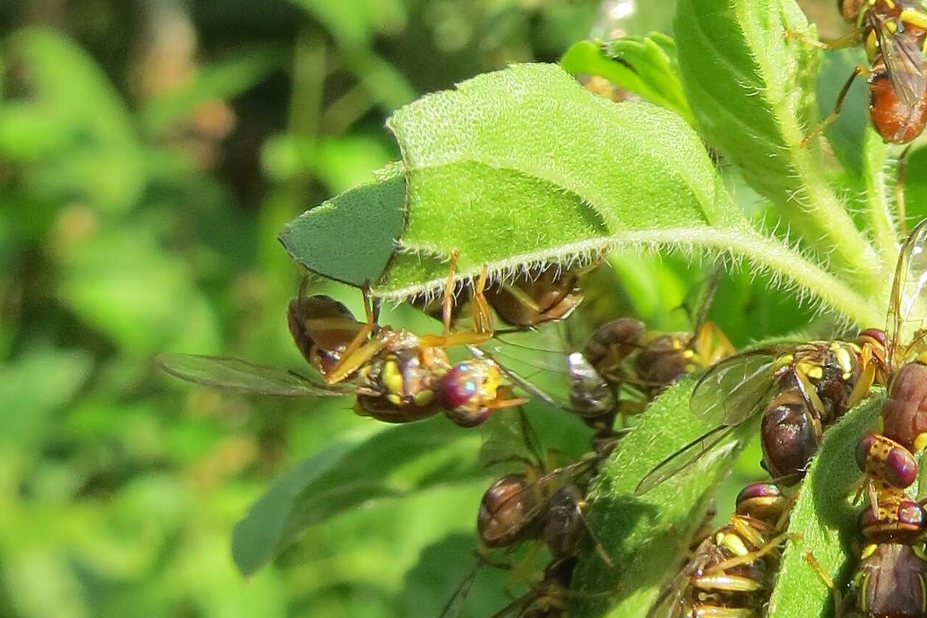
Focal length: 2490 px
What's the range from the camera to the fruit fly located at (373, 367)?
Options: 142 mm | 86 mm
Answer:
86 mm
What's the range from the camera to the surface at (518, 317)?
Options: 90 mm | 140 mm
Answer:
90 mm
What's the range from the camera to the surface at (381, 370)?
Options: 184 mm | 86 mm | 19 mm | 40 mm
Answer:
86 mm
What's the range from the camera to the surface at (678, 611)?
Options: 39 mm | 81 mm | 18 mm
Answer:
81 mm
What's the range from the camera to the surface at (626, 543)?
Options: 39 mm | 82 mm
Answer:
82 mm
